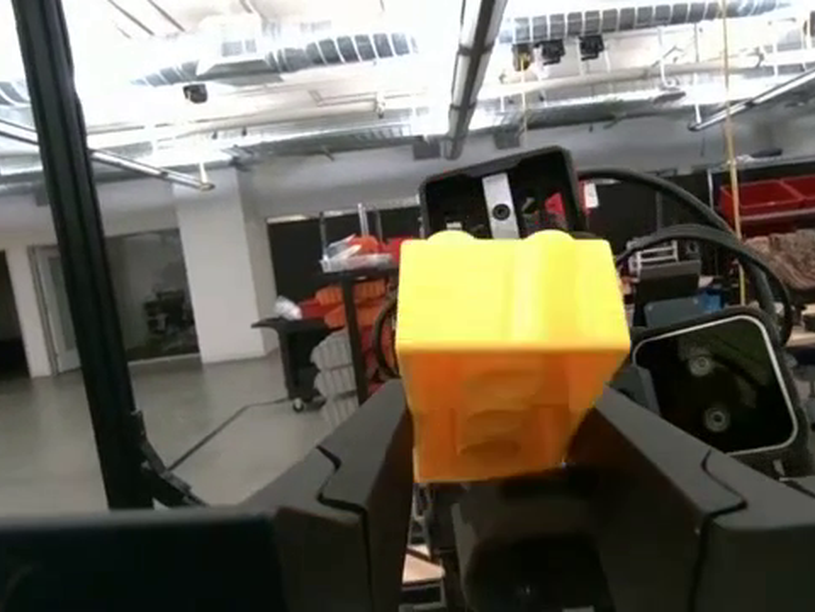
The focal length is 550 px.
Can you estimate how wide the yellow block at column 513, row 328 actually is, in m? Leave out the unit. 0.033
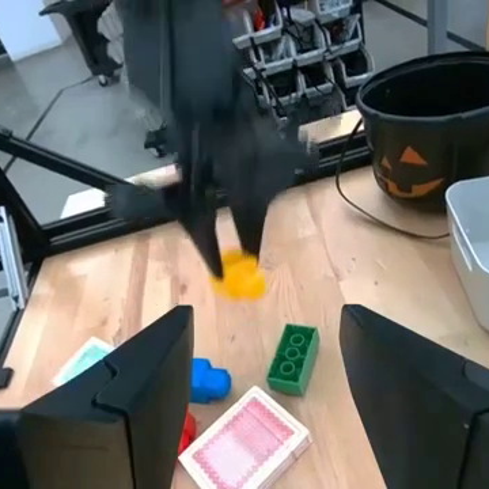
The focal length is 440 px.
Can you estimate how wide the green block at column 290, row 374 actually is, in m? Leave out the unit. 0.036
